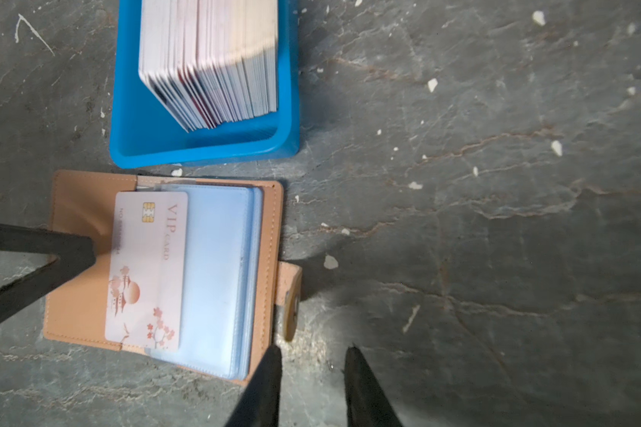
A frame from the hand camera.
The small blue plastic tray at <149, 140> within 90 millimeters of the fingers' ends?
nope
